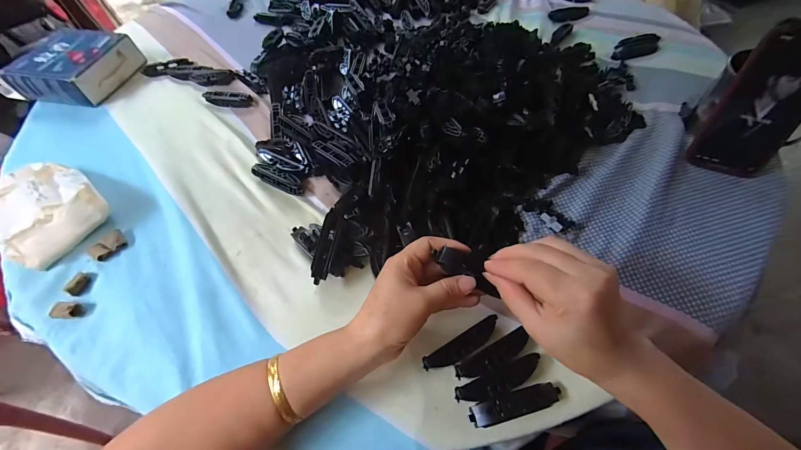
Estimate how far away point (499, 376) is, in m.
0.289
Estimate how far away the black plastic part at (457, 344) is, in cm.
31.4
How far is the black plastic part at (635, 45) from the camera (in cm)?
57.4
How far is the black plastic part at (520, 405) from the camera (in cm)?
28.5
